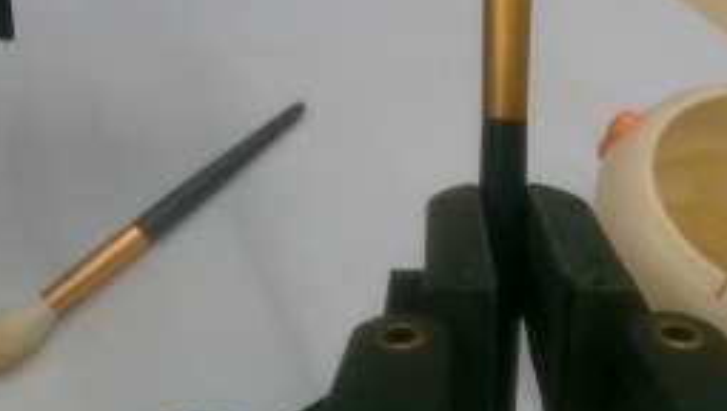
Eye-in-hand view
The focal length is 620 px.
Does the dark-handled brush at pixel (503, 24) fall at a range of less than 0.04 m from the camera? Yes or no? no
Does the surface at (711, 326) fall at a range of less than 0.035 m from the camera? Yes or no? no
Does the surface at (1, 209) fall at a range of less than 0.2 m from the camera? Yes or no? no
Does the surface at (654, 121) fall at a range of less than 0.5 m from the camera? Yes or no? yes
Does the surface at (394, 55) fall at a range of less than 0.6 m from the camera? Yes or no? yes
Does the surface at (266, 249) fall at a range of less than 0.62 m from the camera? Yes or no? yes
